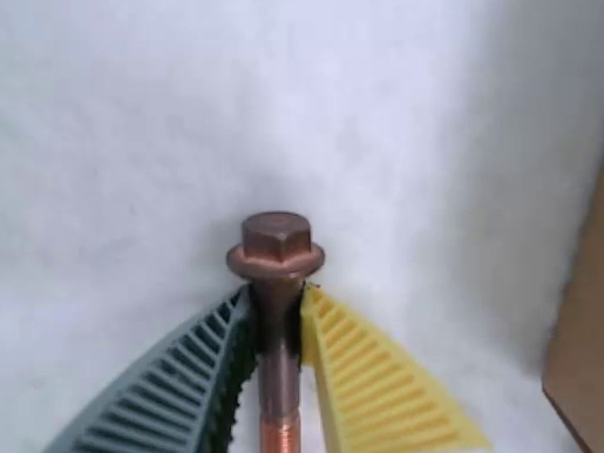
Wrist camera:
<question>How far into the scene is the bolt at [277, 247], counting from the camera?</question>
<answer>Somewhere near 113 mm.</answer>
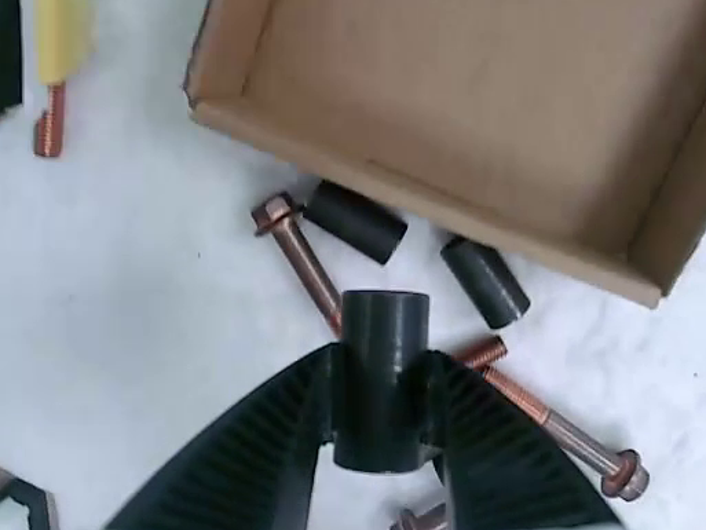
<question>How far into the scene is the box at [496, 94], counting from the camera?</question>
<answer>Somewhere near 210 mm.</answer>
